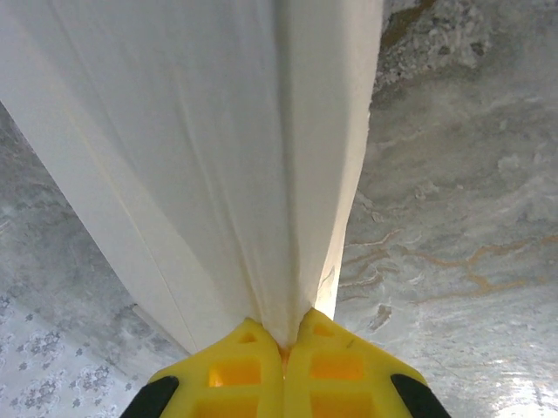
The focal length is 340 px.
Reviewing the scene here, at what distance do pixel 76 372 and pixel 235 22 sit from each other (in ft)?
2.499

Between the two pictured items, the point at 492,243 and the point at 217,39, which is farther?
the point at 492,243

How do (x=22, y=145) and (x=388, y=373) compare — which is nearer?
(x=388, y=373)

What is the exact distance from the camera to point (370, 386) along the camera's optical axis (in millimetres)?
60

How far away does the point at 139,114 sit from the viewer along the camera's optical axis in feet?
0.379

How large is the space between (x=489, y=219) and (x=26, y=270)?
0.512 meters

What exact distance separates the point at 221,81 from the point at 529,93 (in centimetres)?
7.1

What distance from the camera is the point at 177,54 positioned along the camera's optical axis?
0.295 feet

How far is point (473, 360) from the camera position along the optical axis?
0.480ft

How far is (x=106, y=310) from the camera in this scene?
376 millimetres

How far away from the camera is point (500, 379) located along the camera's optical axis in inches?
5.79

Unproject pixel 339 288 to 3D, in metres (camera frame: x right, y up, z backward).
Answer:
(0.027, -0.036, -0.155)

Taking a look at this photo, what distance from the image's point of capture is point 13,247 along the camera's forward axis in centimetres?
38.0

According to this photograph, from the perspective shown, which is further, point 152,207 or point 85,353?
point 85,353

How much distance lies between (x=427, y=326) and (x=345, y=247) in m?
0.052

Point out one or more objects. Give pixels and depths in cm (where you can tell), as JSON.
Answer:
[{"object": "paper box", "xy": [200, 131]}, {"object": "marble table", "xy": [453, 218], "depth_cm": 10.5}]

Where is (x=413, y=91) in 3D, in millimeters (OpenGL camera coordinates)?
(34, 30, -86)

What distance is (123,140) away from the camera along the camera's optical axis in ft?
0.433
